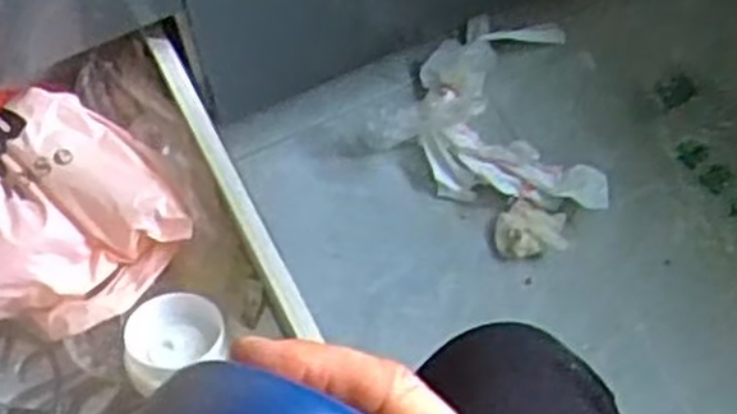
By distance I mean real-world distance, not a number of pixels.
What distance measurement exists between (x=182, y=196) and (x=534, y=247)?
1.305 ft

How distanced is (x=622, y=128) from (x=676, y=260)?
177mm

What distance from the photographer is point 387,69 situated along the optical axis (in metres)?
1.168

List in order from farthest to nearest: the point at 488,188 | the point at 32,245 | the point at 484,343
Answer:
the point at 488,188 > the point at 32,245 > the point at 484,343

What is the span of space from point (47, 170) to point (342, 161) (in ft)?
1.160

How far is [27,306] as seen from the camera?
2.782ft

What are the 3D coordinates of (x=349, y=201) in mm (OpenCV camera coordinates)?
(-21, -6, 1089)

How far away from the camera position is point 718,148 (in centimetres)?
111.1

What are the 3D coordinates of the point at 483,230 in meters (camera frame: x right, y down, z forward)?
(0.127, 0.026, 1.091)

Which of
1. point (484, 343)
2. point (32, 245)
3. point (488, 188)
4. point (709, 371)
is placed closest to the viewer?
point (484, 343)

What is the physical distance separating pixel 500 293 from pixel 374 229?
0.502 feet

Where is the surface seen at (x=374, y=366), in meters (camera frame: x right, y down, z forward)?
(0.002, 0.044, 0.272)

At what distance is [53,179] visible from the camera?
2.788ft

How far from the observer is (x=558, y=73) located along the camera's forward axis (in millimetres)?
1165

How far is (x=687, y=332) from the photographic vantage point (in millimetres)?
1016

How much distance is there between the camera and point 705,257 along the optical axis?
3.465 feet

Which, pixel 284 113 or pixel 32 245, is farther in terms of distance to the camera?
pixel 284 113

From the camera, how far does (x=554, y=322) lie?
104.4 cm

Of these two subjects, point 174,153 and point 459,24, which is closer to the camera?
point 174,153

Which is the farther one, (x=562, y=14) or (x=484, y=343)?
(x=562, y=14)

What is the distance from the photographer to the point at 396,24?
1169 mm

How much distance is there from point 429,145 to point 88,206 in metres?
0.398

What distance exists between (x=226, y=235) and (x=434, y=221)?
29.5 cm
